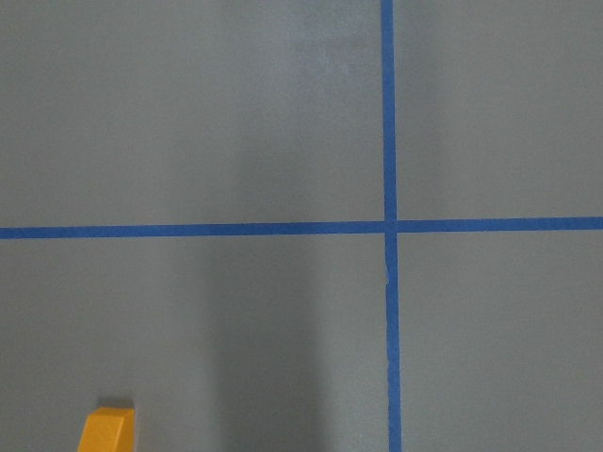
**Question:** Determine whether the spot at (372, 175) is positioned at a distance of less than 490 millimeters from the camera.
**Answer:** Yes

**Question:** Camera-to-spot at (192, 228) range (mm)?
**Answer:** About 373 millimeters

**Question:** Find the real distance, not the image one, between the spot at (382, 173) and the spot at (372, 175). I need it in mm.
**Answer:** About 9 millimeters

**Question:** I'm wondering how far the spot at (41, 233) is from the spot at (114, 372). I need it in mm.
**Answer:** About 139 millimeters

**Question:** i need the depth for the spot at (41, 233)
I need it in mm.
**Answer:** About 386 millimeters

**Question:** Under 170 millimeters from the camera, the spot at (325, 296)?
**Answer:** No

**Question:** Compute the depth of the spot at (382, 173) in camera coordinates. I need it in mm.
**Answer:** About 359 millimeters

